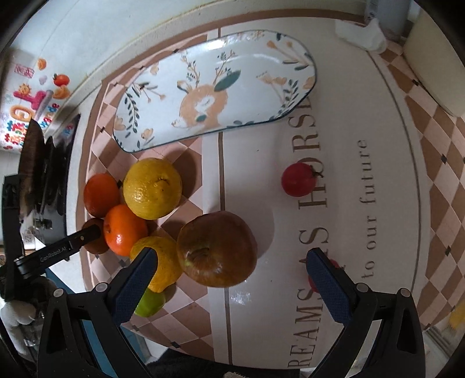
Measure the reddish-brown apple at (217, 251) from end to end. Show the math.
Real size: about 5.7 cm
Edge pixels: (208, 213), (226, 287)
Size in the image = sqrt((226 - 208)^2 + (287 - 213)^2) = 76 px
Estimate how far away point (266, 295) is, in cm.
15.9
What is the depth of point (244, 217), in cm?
17.3
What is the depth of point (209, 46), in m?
0.181
